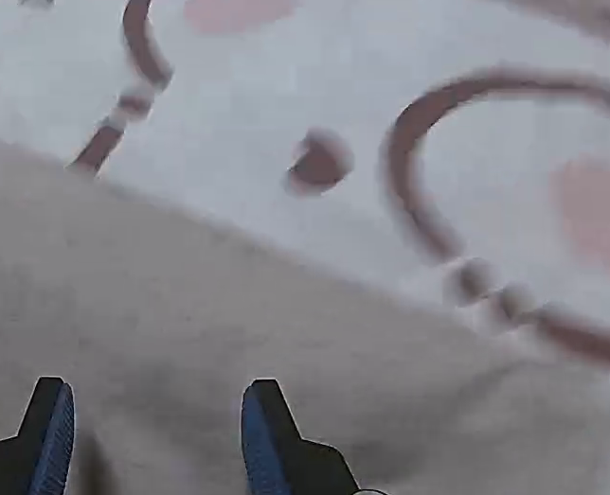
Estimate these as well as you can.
Q: How far back from the lens is the spot at pixel (226, 0)?
Options: 23.7 cm | 50.2 cm | 106.3 cm | 11.2 cm
A: 23.7 cm
Q: Which is farther from the spot the photo was taken from, the spot at pixel (371, 367) or the spot at pixel (62, 67)?
Options: the spot at pixel (371, 367) | the spot at pixel (62, 67)
A: the spot at pixel (62, 67)
Q: Tell me which of the spot at pixel (311, 336) and the spot at pixel (124, 15) sits nearer to the lens.
Options: the spot at pixel (311, 336) | the spot at pixel (124, 15)
A: the spot at pixel (311, 336)
Q: Could you estimate how far the spot at pixel (474, 61) is from the camera?
Options: 10.5 cm | 5.0 cm | 2.4 cm | 22.0 cm
A: 22.0 cm
Q: How far back from the lens is the spot at pixel (449, 177)?
Options: 30.4 cm | 19.8 cm
A: 19.8 cm
Q: What distance is there between the spot at pixel (226, 0) and the spot at pixel (474, 61)?
Options: 10.8 cm | 6.5 cm
A: 10.8 cm
